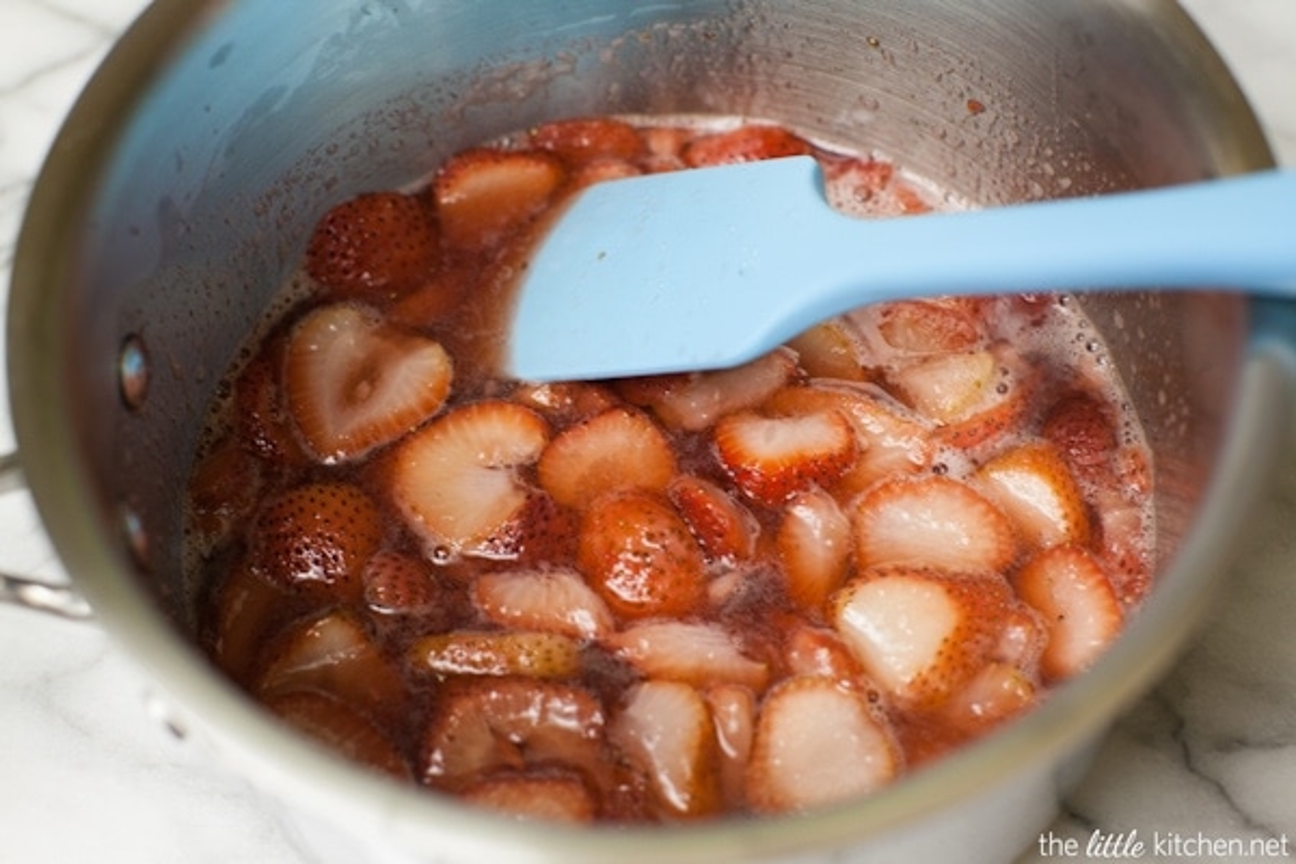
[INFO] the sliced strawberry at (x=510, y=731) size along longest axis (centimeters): 3.1
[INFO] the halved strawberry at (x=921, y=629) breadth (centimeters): 2.9
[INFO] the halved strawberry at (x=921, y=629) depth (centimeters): 40.6
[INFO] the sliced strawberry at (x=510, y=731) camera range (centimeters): 39.4
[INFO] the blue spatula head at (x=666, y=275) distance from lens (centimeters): 43.8
